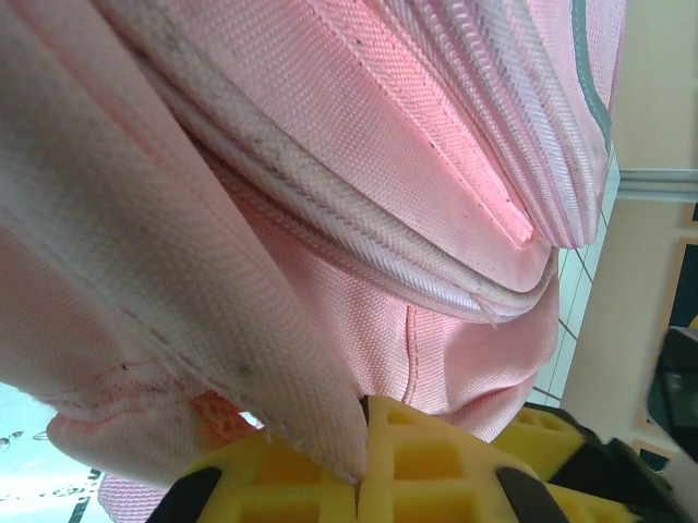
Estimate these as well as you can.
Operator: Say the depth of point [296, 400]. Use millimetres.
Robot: 67 mm
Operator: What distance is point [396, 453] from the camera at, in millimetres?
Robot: 70 mm
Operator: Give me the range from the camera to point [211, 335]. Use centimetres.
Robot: 6.8 cm
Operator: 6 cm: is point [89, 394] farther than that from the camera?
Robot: Yep
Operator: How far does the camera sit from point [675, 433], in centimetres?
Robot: 16.9 cm
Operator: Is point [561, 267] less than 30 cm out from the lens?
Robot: Nope
